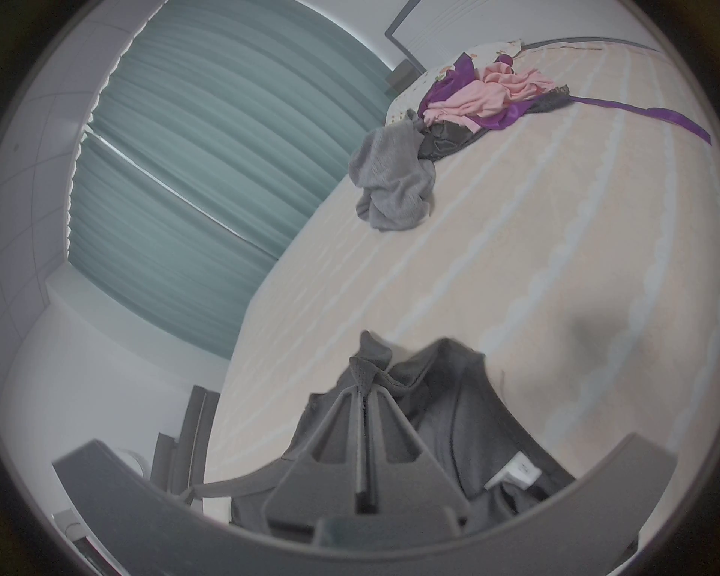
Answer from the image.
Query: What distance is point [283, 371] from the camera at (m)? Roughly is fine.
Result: 0.36 m
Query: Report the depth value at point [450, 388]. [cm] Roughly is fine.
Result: 12 cm
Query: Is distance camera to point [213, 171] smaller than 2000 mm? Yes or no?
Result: yes
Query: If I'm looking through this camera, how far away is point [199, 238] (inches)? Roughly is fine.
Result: 52 in
